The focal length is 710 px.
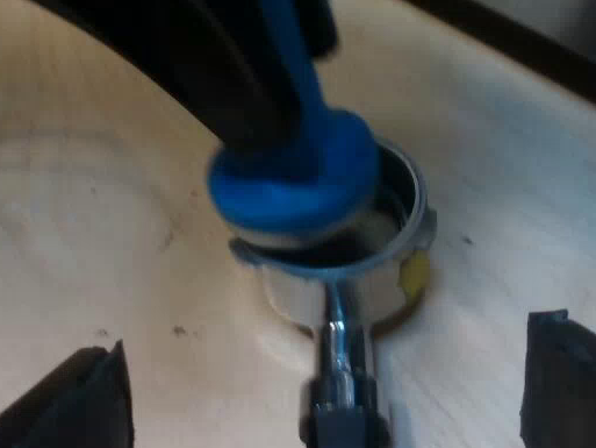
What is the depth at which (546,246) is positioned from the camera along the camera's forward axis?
246 millimetres

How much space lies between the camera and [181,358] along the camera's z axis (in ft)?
0.781

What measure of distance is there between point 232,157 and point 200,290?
0.224 feet

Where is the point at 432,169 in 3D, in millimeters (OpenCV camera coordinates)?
(52, -21, 271)

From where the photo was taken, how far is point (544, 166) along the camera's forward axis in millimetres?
266

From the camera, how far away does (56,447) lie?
0.082 metres

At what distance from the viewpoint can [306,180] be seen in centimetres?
19.2

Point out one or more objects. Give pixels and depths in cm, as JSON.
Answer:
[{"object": "holder", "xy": [335, 283], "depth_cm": 20.4}, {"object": "handle", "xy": [337, 446], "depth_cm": 19.1}, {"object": "tamper", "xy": [294, 172], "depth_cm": 19.3}]

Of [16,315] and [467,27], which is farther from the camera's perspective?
[467,27]

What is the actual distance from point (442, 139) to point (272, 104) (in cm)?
12.8

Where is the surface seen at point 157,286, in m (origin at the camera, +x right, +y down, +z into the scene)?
(-0.050, 0.022, 0.255)

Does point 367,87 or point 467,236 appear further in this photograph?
point 367,87

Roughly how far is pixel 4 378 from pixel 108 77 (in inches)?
5.61

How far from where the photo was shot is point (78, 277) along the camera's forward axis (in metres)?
0.261

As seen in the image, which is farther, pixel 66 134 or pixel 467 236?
pixel 66 134

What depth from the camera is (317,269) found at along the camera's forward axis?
20.4 centimetres

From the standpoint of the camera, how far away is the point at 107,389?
9.9 centimetres

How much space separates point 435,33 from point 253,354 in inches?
6.55
